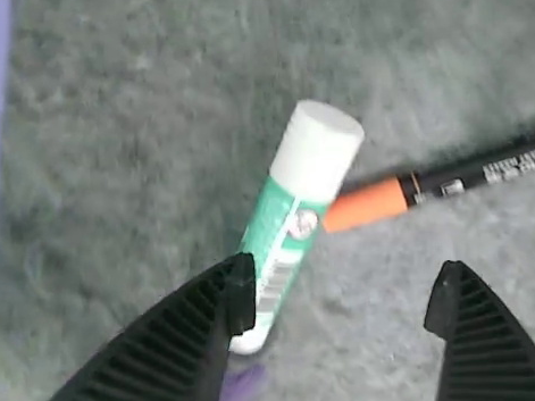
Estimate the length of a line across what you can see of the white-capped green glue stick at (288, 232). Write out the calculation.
Actual span: about 2.0 cm
Edges: (252, 215), (312, 243)
Span in the image = sqrt((312 - 252)^2 + (243 - 215)^2) = 66 px
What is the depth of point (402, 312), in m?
0.185
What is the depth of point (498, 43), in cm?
14.3
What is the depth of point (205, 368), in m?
0.095
